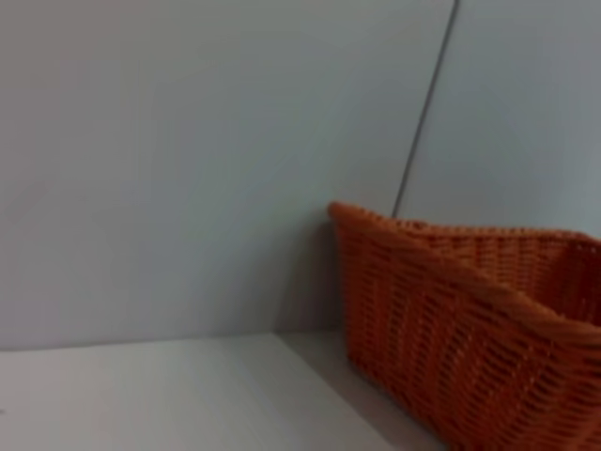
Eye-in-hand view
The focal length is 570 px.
### depth check: the surface at (28, 89) beyond the surface at (161, 192)?
1. No
2. Yes
1

### What's the depth of the surface at (139, 216) in this frame?
1. 31.1 cm
2. 15.3 cm
1

### whats closer to the camera the surface at (329, 421) or the surface at (497, 335)
1. the surface at (497, 335)
2. the surface at (329, 421)
1

### Does the surface at (460, 187) sit beyond the 61 cm mark from the camera?
1. No
2. Yes
1

### What is the distance between the camera and the surface at (193, 119)?
1. 7.8 cm
2. 15.4 cm
3. 30.7 cm
4. 61.0 cm
3

### How far is it from the surface at (460, 187) over to the surface at (329, 421)?
1. 12.2 cm
2. 7.1 cm
3. 35.6 cm
4. 20.8 cm
4

